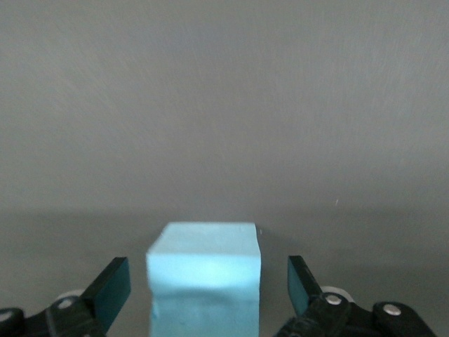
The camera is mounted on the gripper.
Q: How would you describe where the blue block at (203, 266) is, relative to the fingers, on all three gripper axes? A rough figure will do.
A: 0 cm left; 2 cm up; 3 cm back
